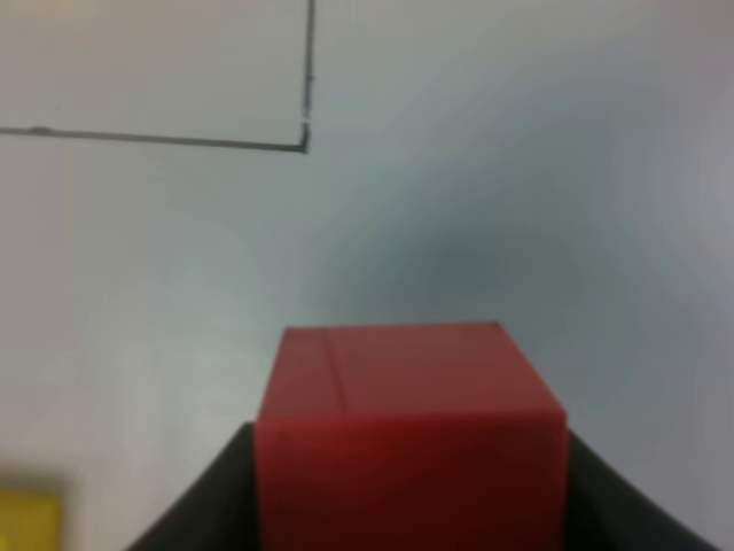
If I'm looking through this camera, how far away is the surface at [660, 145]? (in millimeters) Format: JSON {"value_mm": 240}
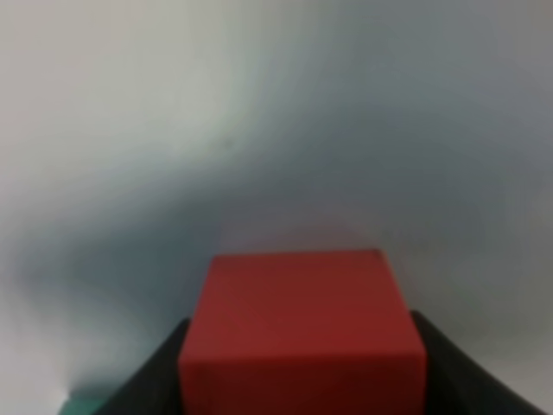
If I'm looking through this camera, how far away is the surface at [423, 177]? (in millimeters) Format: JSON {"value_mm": 123}
